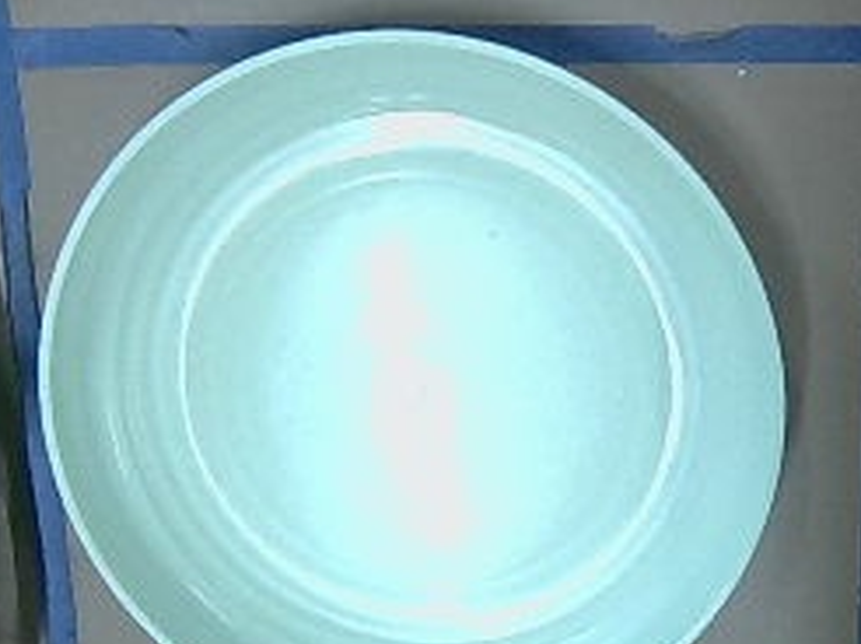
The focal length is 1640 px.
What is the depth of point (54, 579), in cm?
47.5
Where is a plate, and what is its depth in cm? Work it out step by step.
Location: (414, 362)
Edge pixels: (40, 390), (782, 390)
Size in the image = 782 - 40 = 742 px
Physical size ≈ 19.5 cm
Distance from the camera = focal length × physical size / size in the image = 1640 × 19.5 / 742 = 43.1 cm
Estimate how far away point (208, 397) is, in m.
0.448
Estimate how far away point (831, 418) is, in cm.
45.4
